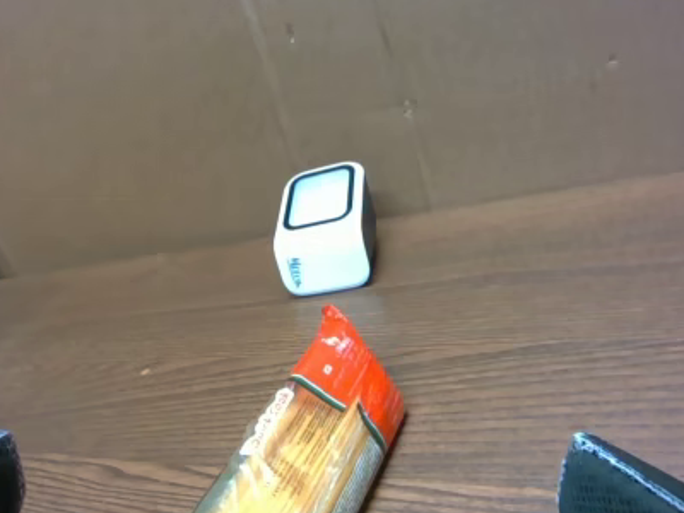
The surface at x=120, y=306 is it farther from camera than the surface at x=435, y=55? Yes.
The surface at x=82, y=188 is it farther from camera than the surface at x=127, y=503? Yes.
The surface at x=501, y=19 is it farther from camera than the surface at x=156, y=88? No.
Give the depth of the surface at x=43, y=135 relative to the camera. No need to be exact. Approx. 79 centimetres.
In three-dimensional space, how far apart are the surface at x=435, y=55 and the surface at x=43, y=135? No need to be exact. Approx. 58 centimetres.
